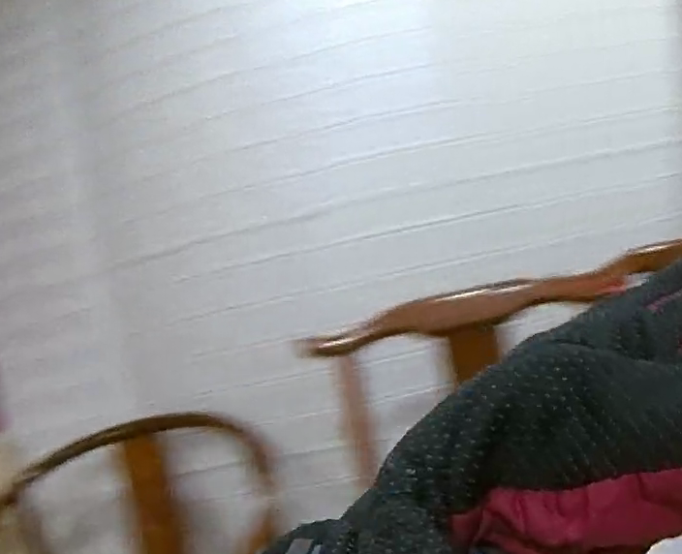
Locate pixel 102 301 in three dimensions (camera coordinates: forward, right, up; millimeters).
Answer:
(1500, -513, -43)

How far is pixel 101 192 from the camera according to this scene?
58.73 inches

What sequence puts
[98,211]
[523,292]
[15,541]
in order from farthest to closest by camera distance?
[98,211] > [15,541] > [523,292]

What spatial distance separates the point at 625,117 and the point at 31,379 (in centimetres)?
139.7

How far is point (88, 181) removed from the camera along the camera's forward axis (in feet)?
4.91

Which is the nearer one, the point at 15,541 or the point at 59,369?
the point at 15,541

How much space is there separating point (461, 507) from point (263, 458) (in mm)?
1114

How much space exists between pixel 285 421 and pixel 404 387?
0.25 metres

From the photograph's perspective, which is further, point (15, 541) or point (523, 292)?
point (15, 541)

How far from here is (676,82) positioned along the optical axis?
140.0 cm

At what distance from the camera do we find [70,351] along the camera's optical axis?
1508 mm

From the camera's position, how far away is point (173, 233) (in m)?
1.47

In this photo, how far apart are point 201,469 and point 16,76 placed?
3.208 feet

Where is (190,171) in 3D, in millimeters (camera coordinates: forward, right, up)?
(1457, -308, 219)

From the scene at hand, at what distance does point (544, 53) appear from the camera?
4.557ft

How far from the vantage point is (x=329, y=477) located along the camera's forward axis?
1.44 m

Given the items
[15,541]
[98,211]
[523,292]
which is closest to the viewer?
[523,292]

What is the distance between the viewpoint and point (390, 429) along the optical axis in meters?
1.41

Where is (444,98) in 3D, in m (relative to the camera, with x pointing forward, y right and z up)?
(1.391, 0.198, 0.356)

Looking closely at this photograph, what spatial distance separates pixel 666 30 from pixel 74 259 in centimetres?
137.1

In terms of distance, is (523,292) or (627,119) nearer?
(523,292)

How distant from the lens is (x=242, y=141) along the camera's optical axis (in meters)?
1.44

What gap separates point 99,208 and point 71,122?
209 mm
